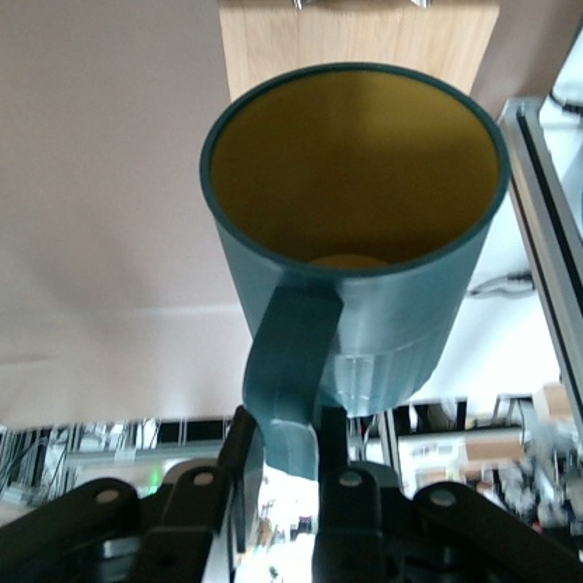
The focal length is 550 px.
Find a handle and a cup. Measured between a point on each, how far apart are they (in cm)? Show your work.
Handle: pixel (299, 324), depth ≈ 12.4 cm
Cup: pixel (355, 177), depth ≈ 19.5 cm
Gap in the image plane ≈ 4.7 cm
Depth gap = 19.5 − 12.4 = 7.1 cm
Total distance = √(gap in the image plane² + depth gap²) = √(4.7² + 7.1²) = 8.5 cm
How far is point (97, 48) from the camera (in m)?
0.483
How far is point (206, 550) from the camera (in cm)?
8.8
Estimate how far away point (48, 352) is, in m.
1.080
